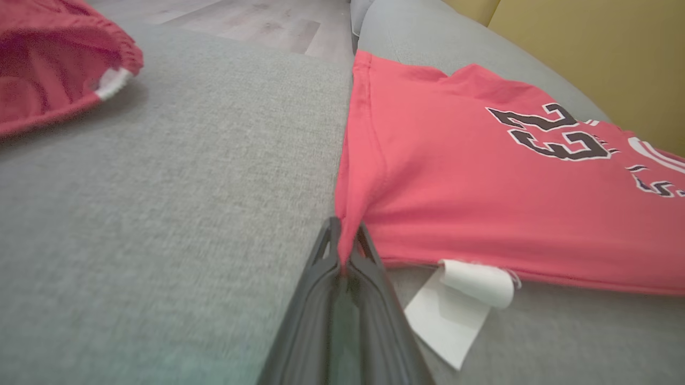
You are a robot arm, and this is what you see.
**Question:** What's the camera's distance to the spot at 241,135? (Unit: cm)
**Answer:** Approximately 14.5 centimetres.

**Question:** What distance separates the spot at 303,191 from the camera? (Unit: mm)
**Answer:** Approximately 126 millimetres.

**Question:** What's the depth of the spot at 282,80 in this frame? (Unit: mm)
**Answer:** Maybe 207 millimetres.

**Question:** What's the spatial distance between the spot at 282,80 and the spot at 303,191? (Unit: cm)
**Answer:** Straight line: 12.6 centimetres.

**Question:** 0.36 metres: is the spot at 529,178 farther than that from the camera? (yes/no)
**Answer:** No

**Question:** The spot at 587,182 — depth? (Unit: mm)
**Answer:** I'd say 152 millimetres.

